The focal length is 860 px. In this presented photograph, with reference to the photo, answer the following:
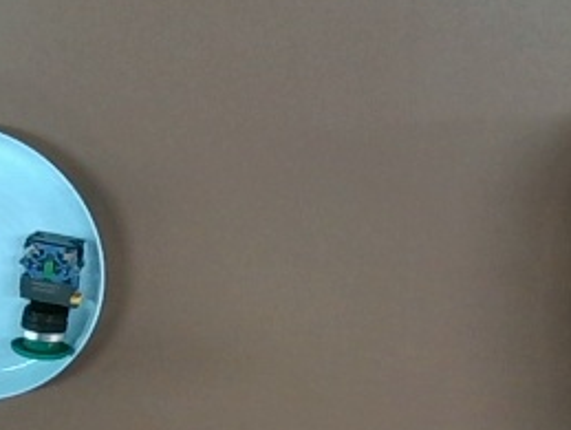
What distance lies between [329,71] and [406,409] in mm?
234

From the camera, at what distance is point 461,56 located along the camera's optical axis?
0.54 meters

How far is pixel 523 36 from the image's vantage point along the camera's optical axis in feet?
1.76

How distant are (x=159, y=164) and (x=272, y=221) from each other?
0.265 ft

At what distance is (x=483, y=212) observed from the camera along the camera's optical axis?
0.56 meters

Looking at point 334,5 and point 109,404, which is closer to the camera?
point 334,5

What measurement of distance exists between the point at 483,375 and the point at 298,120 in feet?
0.71

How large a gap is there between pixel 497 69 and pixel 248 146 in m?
0.16

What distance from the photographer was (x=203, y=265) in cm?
56.5

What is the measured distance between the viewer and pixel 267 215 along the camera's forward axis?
1.833 feet

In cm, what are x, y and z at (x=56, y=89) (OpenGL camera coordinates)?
(-14.3, 7.8, -54.3)

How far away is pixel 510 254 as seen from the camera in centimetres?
56.4

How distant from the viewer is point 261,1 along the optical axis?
1.749 ft

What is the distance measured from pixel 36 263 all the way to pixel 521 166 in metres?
0.32

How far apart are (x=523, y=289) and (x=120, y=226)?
0.27 meters

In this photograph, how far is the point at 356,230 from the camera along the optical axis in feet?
1.84

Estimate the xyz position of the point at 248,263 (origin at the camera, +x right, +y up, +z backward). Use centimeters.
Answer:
(-2.5, -3.3, -56.5)

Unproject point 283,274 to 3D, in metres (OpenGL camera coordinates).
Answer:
(-0.001, -0.040, -0.566)

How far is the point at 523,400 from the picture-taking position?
0.58m
